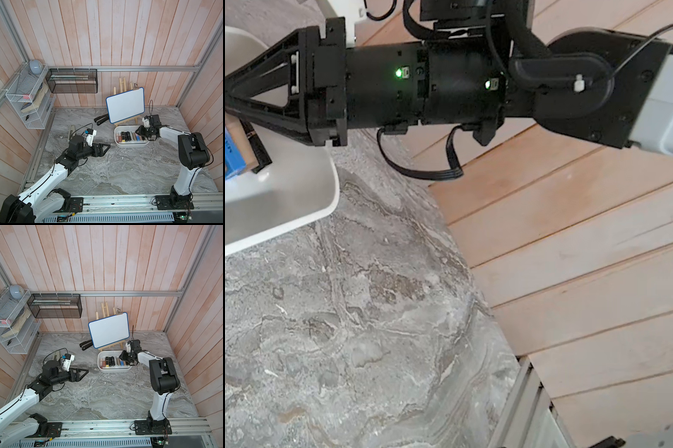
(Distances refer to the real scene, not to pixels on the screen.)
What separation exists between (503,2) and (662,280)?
1.633ft

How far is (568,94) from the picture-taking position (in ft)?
1.10

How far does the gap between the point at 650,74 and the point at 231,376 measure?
304mm

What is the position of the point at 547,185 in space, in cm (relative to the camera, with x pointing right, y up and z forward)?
(11.9, 4.8, 74.8)

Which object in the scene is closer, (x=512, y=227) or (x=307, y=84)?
(x=307, y=84)

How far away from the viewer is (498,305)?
31.19 inches

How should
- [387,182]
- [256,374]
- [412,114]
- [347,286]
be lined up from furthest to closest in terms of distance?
[387,182] > [347,286] > [412,114] > [256,374]

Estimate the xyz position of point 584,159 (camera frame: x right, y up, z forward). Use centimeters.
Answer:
(15.9, 7.7, 73.3)

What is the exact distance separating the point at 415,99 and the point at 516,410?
18.00 inches

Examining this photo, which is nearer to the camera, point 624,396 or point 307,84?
point 307,84

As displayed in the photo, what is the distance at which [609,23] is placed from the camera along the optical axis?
69.9 cm

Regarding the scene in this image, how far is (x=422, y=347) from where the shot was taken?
0.54 m

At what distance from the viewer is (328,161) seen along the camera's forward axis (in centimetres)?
39.1

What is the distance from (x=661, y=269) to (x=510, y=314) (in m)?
0.18

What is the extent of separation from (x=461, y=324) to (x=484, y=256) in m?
0.16

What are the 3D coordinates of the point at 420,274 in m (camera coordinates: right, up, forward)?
(-0.037, -0.057, 0.603)

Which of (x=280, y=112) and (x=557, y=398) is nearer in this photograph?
(x=280, y=112)

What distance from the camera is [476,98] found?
350 mm

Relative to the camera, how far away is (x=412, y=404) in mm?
475

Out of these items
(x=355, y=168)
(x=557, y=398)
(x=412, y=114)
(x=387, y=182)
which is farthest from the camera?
(x=557, y=398)

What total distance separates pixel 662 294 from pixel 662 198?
11.5 centimetres

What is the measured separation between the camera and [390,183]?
2.079ft

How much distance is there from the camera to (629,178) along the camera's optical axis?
0.72m
